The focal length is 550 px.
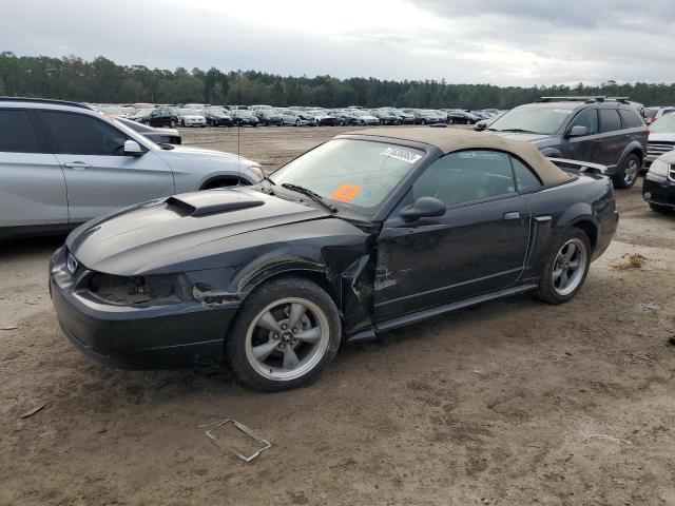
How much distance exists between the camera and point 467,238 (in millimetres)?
4016

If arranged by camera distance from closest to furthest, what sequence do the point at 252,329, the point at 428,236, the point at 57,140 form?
the point at 252,329, the point at 428,236, the point at 57,140

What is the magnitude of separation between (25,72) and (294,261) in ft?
158

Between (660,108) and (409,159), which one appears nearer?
(409,159)

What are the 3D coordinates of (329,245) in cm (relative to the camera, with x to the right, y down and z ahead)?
(-5, -5, 345)

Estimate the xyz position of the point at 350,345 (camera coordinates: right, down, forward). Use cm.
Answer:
(10, 68, 402)

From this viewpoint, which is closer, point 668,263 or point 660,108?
point 668,263

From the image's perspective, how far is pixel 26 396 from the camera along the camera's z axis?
3.32 metres

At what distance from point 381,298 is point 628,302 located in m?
2.83

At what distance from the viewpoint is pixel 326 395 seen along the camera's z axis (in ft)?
11.1

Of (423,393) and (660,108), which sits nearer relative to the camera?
(423,393)

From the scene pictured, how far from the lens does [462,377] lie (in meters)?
3.64

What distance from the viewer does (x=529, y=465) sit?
2758 millimetres

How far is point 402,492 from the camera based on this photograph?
2551mm

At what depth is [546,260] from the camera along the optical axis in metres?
4.66

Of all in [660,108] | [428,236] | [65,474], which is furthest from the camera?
[660,108]

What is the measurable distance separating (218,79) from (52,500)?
25.9m

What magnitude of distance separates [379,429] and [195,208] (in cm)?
188

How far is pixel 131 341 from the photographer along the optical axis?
292 cm

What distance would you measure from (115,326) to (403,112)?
5811cm

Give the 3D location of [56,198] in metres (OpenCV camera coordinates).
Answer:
(-3.05, -0.59, 5.91)

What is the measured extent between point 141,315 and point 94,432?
708mm

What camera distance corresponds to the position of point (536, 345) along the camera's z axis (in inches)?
164
